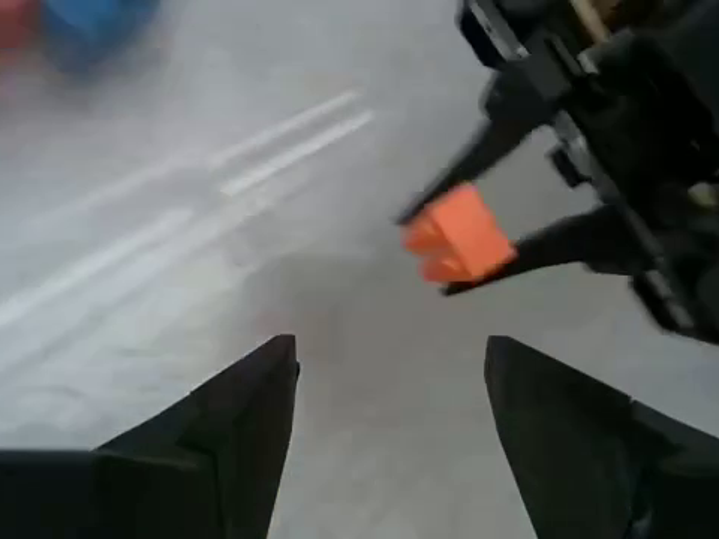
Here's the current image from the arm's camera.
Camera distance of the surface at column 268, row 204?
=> approximately 28.6 cm
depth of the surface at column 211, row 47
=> approximately 29.9 cm
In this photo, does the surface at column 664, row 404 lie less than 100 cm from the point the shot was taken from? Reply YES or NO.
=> YES
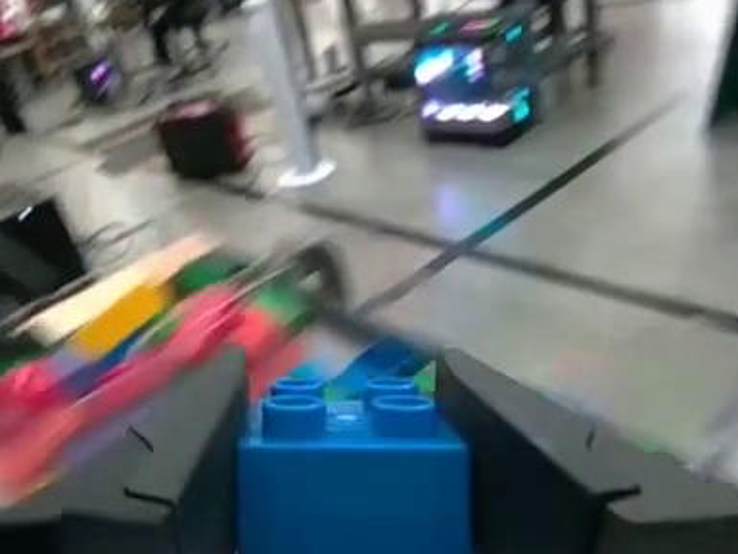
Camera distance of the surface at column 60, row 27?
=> approximately 494.7 cm
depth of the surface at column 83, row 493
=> approximately 5.5 cm
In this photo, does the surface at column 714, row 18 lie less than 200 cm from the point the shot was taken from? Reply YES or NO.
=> NO
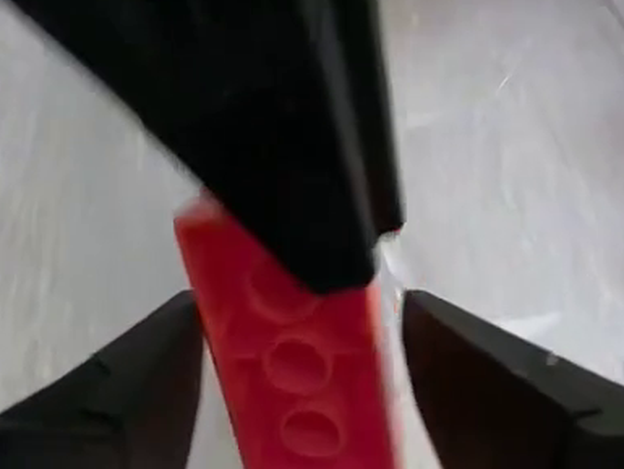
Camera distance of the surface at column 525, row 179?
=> approximately 22.9 cm
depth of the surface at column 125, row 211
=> approximately 22.2 cm
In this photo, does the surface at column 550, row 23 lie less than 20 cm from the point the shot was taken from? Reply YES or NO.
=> NO
